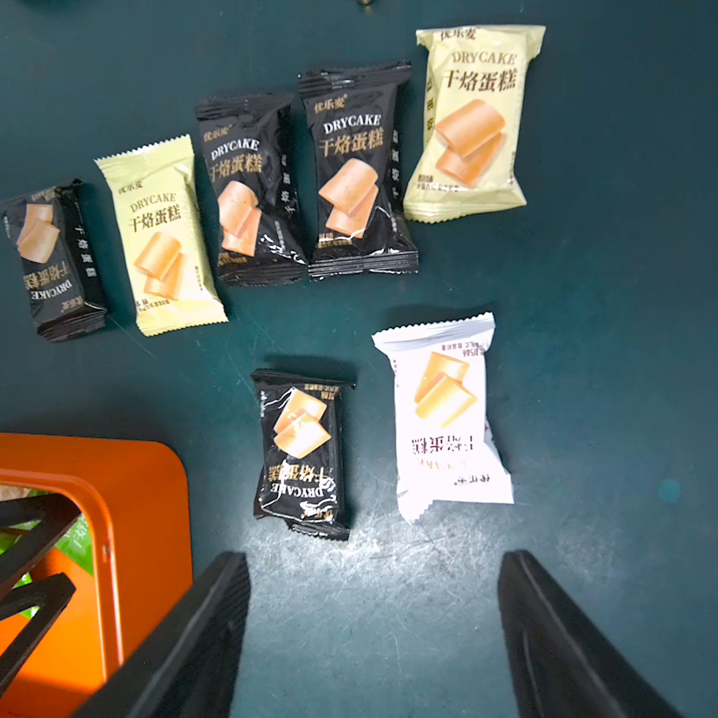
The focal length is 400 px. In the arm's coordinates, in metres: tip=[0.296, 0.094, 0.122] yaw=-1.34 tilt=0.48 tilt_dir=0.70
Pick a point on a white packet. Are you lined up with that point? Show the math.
White packet: pixel (449, 417)
Spot straight below the gripper: (406, 459)
Gap right in the picture: about 0.020 m
Gap up in the picture: about 0.020 m
Picture right, in the arm's axes = (cos(yaw), sin(yaw)) = (cos(-1.34), sin(-1.34)) = (0.229, -0.973)
Picture up, in the arm's axes = (-sin(yaw), cos(yaw)) = (0.973, 0.229)
Move = gap right * picture right + gap up * picture up = 0.020 * (0.229, -0.973) + 0.020 * (0.973, 0.229) = (0.024, -0.015) m
Goal = tip + move = (0.296, 0.094) + (0.024, -0.015) = (0.320, 0.079) m
Distance to move = sqrt(0.024^2 + (-0.015)^2) = 0.028 m
Lined up (within 0.02 m)? 0.028 >= 0.02, so no
